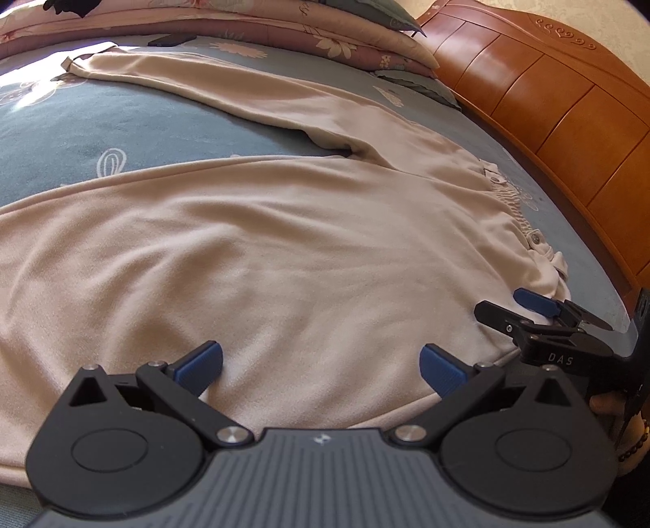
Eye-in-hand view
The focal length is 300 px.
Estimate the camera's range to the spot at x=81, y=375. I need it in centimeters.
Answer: The spot at x=81, y=375 sits about 6.9 centimeters away.
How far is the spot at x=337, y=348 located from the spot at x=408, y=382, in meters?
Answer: The distance is about 0.049 meters.
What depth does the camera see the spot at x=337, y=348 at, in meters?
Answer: It's roughly 0.172 meters from the lens.
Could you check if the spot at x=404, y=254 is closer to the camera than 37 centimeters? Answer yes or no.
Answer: yes
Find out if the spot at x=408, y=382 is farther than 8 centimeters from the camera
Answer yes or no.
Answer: yes
